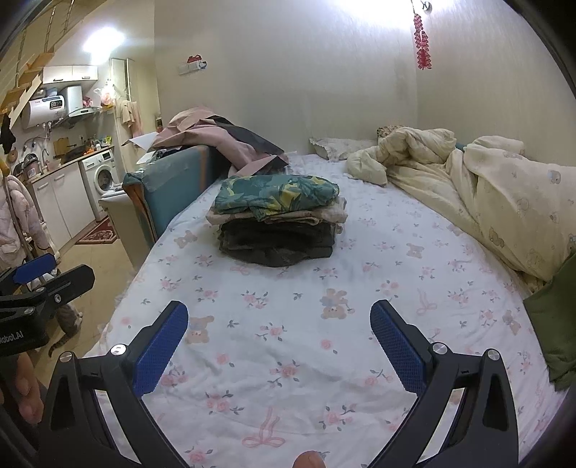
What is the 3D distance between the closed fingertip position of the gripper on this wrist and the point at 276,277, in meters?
0.303

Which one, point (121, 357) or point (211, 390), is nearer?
point (121, 357)

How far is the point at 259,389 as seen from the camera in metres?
0.238

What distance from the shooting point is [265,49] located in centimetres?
114.7

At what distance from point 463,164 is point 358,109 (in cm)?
103.4

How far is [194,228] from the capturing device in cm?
62.0

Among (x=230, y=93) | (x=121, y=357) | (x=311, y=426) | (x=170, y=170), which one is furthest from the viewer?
(x=230, y=93)

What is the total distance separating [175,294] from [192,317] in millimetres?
85

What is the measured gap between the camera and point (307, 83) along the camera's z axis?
1.295 metres

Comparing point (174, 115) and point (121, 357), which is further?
point (174, 115)

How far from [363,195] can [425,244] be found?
357 mm

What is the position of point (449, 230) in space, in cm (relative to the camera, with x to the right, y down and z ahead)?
(53.1, -2.8, 54.4)

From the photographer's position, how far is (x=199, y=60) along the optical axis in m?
1.161

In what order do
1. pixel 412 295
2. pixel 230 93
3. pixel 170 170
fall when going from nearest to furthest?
pixel 412 295
pixel 170 170
pixel 230 93

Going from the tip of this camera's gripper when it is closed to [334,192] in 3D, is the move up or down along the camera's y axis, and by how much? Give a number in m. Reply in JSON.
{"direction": "up", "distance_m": 0.138}

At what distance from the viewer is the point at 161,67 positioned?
115.1 centimetres

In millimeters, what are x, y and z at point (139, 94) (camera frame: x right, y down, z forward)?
(-1972, -2039, 2148)

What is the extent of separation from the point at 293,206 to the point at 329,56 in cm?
148.3

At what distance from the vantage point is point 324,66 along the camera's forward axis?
121.1cm

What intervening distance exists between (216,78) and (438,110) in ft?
5.262

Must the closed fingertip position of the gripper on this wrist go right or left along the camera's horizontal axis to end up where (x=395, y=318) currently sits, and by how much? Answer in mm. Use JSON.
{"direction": "right", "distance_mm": 53}

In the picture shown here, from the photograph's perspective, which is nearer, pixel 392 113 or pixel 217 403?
pixel 217 403

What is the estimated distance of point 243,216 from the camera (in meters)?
0.482

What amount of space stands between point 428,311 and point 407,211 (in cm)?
44.2

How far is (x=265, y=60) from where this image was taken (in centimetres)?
119.6

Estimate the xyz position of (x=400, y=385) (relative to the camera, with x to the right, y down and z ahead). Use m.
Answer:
(0.160, 0.193, 0.214)

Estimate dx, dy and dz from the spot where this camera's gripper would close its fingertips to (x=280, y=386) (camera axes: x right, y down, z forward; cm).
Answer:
(0.0, 15.4, 11.2)
